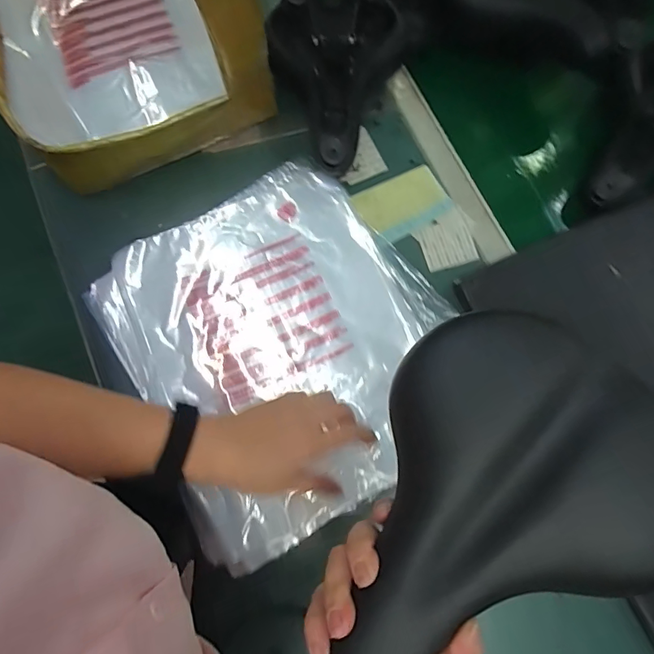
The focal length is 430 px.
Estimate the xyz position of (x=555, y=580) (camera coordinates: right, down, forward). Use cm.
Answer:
(13.2, 14.7, 25.1)

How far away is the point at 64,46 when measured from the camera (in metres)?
0.596

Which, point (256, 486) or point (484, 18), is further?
point (484, 18)

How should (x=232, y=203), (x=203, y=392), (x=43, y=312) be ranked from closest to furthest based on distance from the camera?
1. (x=203, y=392)
2. (x=232, y=203)
3. (x=43, y=312)

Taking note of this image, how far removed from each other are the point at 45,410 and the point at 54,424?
12mm

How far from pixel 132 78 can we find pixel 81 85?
7.3 centimetres

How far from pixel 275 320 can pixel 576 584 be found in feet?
1.259

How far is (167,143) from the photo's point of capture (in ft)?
1.754

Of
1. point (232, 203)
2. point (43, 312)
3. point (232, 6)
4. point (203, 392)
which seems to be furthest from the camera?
point (43, 312)

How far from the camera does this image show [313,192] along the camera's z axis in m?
0.572

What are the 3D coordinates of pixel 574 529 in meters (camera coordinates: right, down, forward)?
(0.138, 0.113, 0.241)

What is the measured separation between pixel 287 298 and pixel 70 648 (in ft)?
1.299

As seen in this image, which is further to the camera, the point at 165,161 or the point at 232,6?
the point at 165,161

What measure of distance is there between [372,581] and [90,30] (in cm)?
74.4

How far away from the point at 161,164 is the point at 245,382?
31.3 centimetres

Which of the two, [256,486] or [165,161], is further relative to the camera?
[165,161]

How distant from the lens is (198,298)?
538mm

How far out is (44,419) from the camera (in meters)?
0.314

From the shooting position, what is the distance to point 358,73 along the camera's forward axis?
52.7 centimetres

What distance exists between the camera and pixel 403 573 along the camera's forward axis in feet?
0.831

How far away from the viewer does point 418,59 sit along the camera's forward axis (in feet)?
2.002

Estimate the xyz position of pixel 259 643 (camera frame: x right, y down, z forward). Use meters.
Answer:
(-0.069, 0.322, 0.444)

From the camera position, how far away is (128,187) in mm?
622
